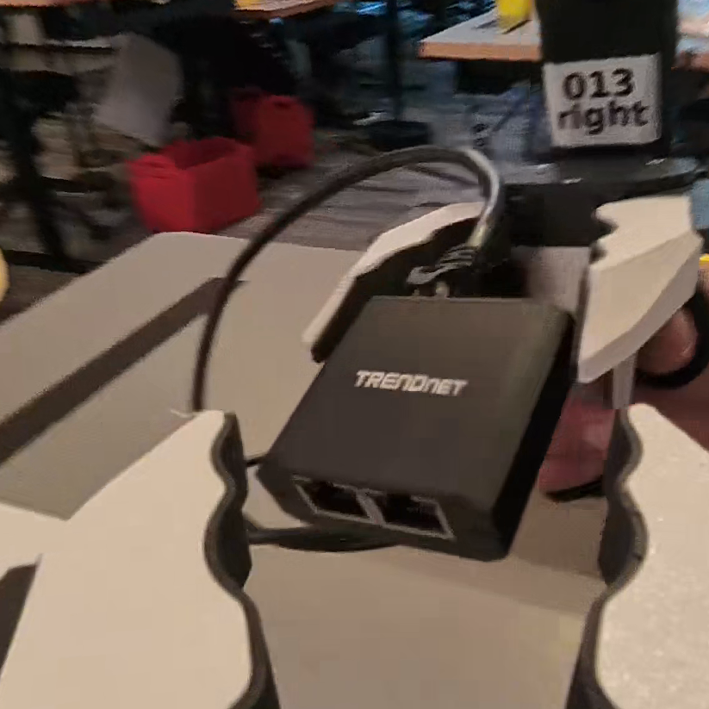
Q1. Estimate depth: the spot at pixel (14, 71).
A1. 3039 mm from the camera.

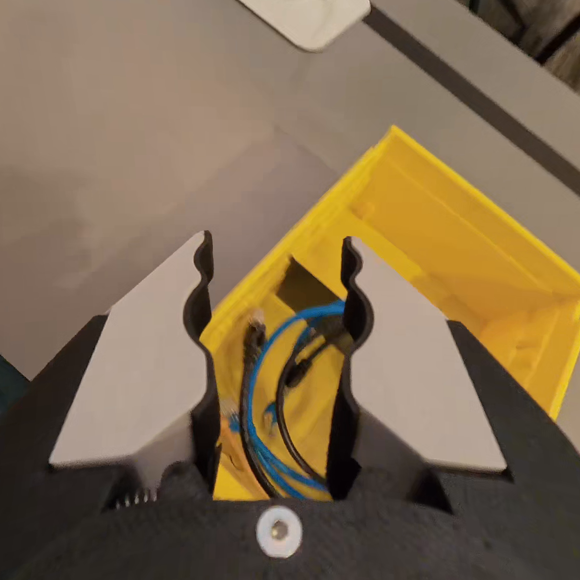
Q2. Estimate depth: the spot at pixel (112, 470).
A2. 61 mm from the camera.

